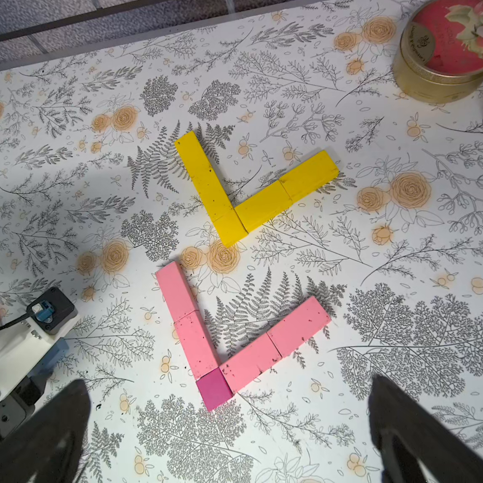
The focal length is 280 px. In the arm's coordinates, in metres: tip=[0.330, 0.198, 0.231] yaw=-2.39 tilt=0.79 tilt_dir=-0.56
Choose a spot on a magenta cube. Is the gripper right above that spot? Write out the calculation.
Magenta cube: at (214, 388)
Going straight down, the gripper lands at: (277, 347)
Error right in the image ≈ -0.065 m
Error up in the image ≈ -0.039 m
Image right, in the arm's axes = (cos(yaw), sin(yaw)) = (cos(-2.39), sin(-2.39)) = (-0.731, -0.683)
Image up, in the arm's axes = (-sin(yaw), cos(yaw)) = (0.683, -0.731)
Move = error right × image right + error up × image up = -0.065 × (-0.731, -0.683) + (-0.039) × (0.683, -0.731) = (0.021, 0.073) m
Goal = tip + move = (0.330, 0.198) + (0.021, 0.073) = (0.351, 0.271) m
Distance to move = √(0.021² + 0.073²) = 0.076 m
Lined up (within 0.02 m)? 0.076 ≥ 0.02, so no
